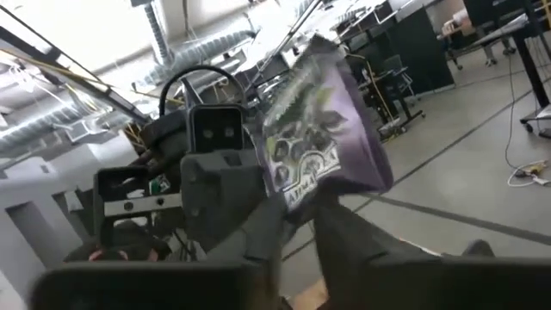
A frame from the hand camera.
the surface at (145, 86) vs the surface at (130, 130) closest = The surface at (145, 86).
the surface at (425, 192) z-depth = 8.4 feet.
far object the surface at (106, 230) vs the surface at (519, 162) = The surface at (519, 162).
